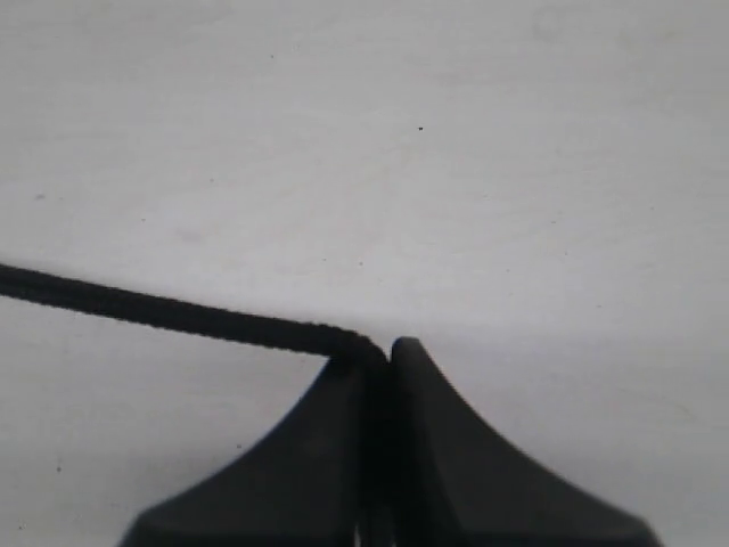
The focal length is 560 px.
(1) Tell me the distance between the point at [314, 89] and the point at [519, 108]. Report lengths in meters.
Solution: About 0.091 m.
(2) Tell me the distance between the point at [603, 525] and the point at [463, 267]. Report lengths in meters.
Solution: About 0.185 m.
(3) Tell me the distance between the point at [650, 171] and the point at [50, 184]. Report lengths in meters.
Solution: About 0.254 m.
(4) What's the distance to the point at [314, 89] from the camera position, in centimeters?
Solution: Somewhere near 24.3 cm.
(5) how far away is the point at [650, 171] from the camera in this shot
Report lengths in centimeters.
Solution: It's about 25.2 cm away.
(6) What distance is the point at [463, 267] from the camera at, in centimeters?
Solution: Close to 23.8 cm.
